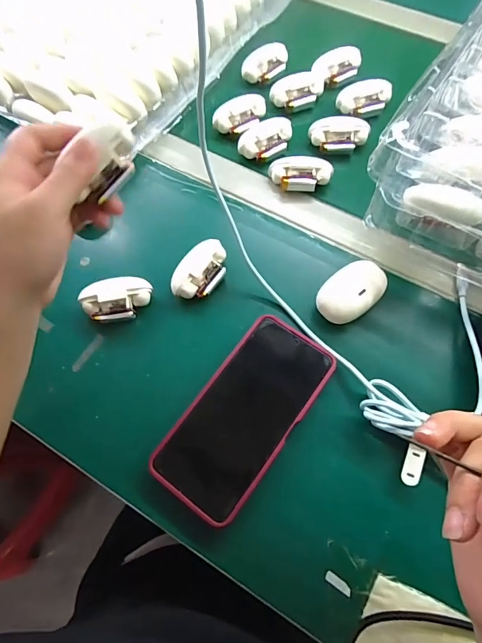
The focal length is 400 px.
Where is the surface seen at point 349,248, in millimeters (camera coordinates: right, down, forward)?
(109, -74, 400)

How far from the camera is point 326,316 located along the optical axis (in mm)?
359

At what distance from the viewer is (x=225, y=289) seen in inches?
15.29

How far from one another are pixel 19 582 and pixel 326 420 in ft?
3.259

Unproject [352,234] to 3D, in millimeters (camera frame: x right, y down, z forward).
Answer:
(115, -89, 408)

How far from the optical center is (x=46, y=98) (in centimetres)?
44.4

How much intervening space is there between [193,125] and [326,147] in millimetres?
163

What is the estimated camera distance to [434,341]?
0.373m

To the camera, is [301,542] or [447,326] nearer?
[301,542]

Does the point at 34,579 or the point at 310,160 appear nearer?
the point at 310,160

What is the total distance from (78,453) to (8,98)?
40.5cm

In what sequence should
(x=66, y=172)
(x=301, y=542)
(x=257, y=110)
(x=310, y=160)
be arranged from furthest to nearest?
1. (x=257, y=110)
2. (x=310, y=160)
3. (x=301, y=542)
4. (x=66, y=172)

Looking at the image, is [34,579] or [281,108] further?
[34,579]

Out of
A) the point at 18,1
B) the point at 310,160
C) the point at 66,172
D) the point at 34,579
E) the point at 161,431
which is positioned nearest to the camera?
the point at 66,172

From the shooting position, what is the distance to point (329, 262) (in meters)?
0.389

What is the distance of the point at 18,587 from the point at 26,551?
0.142 meters

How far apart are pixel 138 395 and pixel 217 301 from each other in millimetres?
113

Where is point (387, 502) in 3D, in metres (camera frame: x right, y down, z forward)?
(0.113, 0.140, 0.307)

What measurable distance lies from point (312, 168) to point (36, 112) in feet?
1.017

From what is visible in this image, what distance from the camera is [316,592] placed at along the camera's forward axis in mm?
290

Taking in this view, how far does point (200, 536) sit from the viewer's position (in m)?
0.300

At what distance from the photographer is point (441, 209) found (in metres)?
0.316

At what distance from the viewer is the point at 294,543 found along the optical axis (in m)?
0.302
